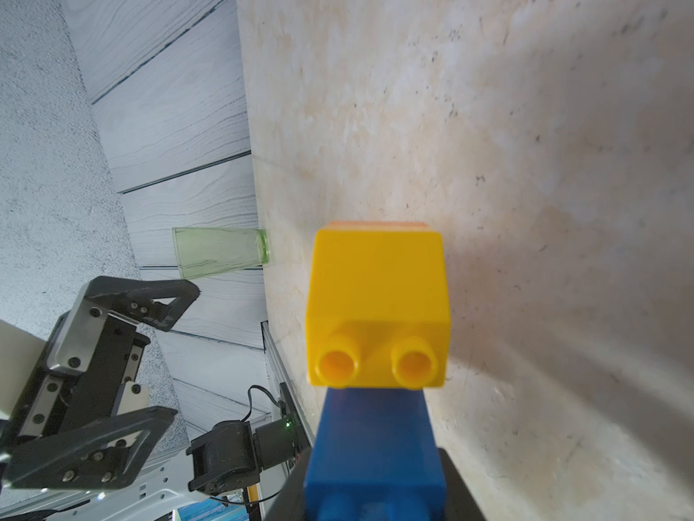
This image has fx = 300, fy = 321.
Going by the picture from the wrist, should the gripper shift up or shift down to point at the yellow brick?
It has to go up to point at the yellow brick.

